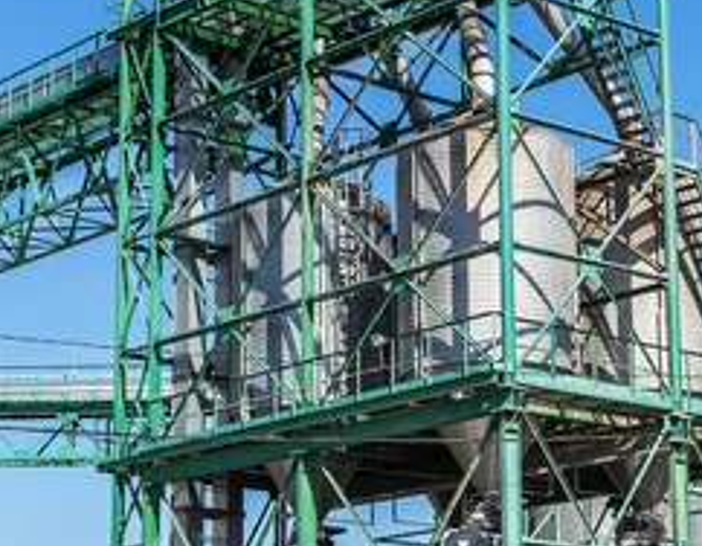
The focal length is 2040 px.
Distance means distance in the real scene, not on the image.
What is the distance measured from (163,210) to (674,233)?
10.1 m

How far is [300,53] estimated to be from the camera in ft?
119

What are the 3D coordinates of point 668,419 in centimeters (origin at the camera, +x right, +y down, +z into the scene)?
(515, 237, 3300)

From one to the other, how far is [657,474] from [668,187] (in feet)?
15.8

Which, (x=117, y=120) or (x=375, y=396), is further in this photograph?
(x=117, y=120)

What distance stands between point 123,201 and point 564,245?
9553mm

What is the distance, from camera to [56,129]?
42.7 m

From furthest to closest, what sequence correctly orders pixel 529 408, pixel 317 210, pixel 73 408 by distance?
pixel 73 408
pixel 317 210
pixel 529 408

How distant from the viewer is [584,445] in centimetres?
3421

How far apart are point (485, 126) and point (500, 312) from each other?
3763 millimetres

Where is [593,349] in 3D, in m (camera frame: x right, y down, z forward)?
(4.11, 1.31, 34.61)

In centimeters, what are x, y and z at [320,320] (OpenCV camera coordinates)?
(-54, 85, 3612)

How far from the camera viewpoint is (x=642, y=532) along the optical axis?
1349 inches

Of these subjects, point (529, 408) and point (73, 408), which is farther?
point (73, 408)

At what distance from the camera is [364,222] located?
3783 centimetres

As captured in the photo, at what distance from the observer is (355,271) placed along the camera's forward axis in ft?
122

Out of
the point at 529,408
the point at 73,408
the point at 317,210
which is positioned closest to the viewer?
the point at 529,408

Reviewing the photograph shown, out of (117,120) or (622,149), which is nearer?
(622,149)

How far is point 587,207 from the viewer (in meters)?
36.1

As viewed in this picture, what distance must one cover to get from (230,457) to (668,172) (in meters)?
8.99

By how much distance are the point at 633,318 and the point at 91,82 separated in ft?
40.4

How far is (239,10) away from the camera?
3755 centimetres

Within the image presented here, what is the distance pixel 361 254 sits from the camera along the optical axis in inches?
1466
